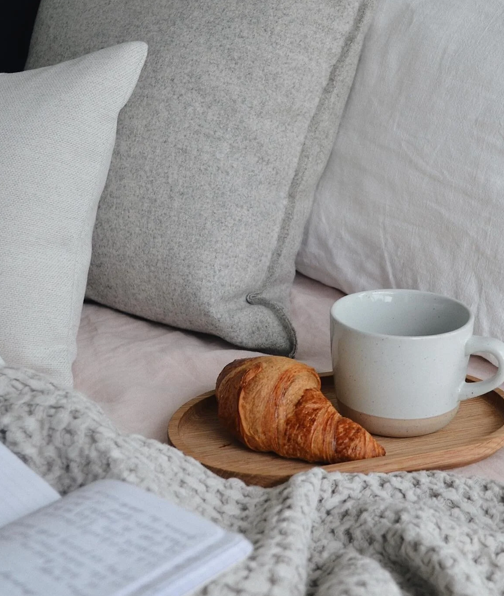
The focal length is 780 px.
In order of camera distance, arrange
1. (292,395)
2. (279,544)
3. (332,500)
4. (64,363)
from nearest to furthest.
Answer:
(279,544), (332,500), (292,395), (64,363)

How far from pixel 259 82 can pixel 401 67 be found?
17 cm

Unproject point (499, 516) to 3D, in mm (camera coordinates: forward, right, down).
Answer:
(553, 175, 155)

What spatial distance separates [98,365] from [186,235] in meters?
0.17

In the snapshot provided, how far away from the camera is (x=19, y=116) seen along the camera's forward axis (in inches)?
30.9

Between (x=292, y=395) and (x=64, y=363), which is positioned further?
(x=64, y=363)

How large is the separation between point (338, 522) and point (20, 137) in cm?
49

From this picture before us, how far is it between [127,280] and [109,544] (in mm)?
565

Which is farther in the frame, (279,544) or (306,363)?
(306,363)

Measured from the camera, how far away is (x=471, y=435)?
2.28 feet

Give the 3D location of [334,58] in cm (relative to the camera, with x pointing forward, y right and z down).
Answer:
(91, 10, -28)

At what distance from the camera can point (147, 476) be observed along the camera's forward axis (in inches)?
18.8

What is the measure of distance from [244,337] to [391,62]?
14.4 inches

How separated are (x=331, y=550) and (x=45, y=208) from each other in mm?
448

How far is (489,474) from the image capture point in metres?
0.65

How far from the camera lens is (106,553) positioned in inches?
14.0

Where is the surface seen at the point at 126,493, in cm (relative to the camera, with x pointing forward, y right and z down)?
(42, -7, 10)

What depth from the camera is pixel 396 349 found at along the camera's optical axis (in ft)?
2.14

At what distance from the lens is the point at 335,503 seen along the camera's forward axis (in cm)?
55

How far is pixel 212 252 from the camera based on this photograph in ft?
2.83

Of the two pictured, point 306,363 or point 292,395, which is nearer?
point 292,395

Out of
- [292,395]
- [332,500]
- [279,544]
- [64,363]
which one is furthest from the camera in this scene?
[64,363]

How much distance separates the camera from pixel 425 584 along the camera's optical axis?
47cm
